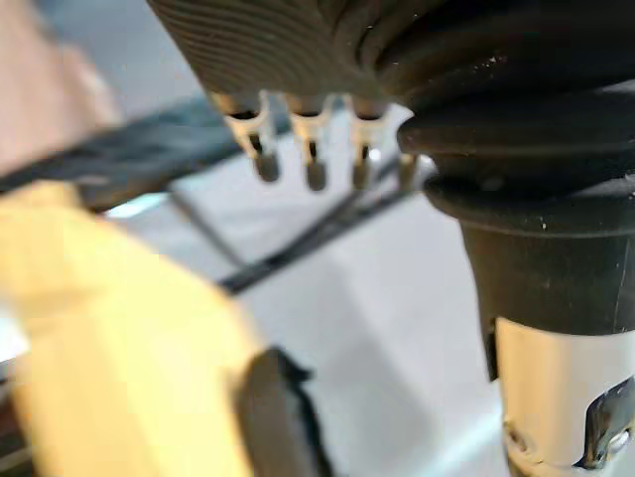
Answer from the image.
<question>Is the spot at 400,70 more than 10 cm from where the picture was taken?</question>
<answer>no</answer>
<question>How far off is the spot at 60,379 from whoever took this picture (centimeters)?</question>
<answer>15.0</answer>
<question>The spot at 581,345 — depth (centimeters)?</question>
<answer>5.7</answer>
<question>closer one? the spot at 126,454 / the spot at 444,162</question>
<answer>spot at 444,162</answer>
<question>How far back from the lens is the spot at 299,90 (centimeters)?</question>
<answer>9.5</answer>
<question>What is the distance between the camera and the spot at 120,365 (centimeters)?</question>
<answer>16.3</answer>
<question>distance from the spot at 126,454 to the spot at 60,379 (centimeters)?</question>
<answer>5.2</answer>
